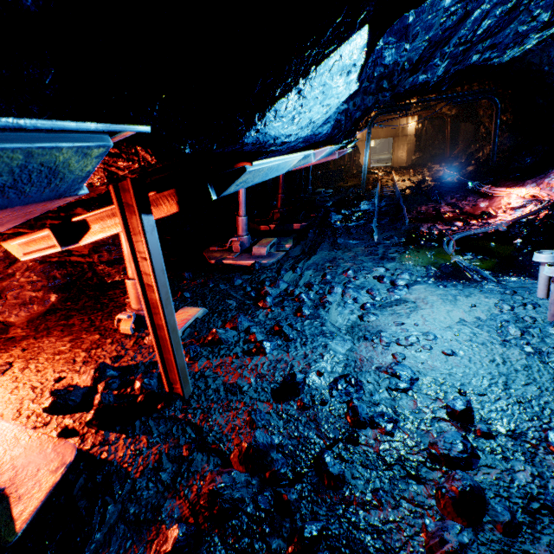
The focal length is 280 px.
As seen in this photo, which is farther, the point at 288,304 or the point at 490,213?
the point at 490,213

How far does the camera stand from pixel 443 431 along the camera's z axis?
2.26 metres

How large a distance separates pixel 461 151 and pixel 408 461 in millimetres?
21561

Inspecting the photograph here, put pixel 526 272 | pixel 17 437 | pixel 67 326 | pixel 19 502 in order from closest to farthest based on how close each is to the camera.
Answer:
pixel 19 502
pixel 17 437
pixel 67 326
pixel 526 272

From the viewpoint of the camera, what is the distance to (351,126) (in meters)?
6.54

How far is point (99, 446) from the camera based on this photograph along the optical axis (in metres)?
2.26

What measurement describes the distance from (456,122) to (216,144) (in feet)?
83.1

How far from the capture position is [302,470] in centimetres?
209

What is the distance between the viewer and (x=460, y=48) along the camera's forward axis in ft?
15.9

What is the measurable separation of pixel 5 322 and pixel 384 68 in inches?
305

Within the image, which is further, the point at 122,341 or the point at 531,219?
the point at 531,219

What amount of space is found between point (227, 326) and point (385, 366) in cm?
200

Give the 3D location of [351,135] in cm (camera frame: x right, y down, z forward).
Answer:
(250, -478, 935)

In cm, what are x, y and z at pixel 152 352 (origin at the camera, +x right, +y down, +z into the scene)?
(-149, 91, 333)

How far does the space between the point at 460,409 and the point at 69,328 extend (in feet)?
16.1

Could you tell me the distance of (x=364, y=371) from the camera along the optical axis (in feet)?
9.68

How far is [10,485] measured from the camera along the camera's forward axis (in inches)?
77.4

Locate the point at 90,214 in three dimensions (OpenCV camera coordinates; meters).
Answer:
(-1.54, -0.52, 2.28)

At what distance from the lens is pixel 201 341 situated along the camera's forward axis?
11.5ft

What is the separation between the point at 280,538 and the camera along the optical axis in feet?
5.75

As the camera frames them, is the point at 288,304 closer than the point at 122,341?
No

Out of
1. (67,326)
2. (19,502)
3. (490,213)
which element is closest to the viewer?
(19,502)

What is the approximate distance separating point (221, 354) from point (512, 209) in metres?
7.75
